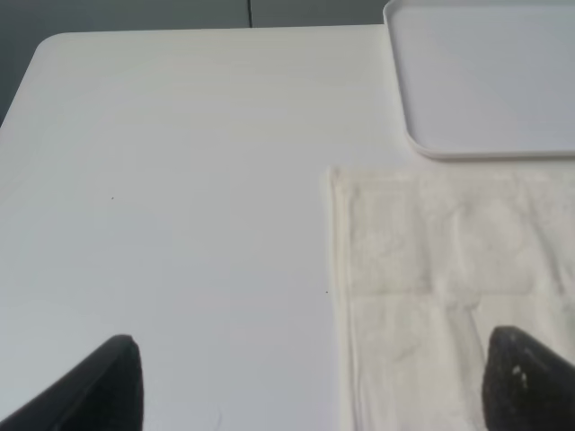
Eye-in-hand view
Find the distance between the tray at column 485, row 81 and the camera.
The tray at column 485, row 81 lies at roughly 59.5 cm from the camera.

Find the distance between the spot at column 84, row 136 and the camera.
The spot at column 84, row 136 lies at roughly 54.8 cm from the camera.

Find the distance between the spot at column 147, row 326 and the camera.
The spot at column 147, row 326 lies at roughly 41.4 cm from the camera.

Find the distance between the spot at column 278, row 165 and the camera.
The spot at column 278, row 165 lies at roughly 51.9 cm from the camera.

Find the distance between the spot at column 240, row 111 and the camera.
The spot at column 240, row 111 lies at roughly 57.0 cm from the camera.

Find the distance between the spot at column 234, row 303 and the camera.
The spot at column 234, row 303 lies at roughly 42.5 cm from the camera.

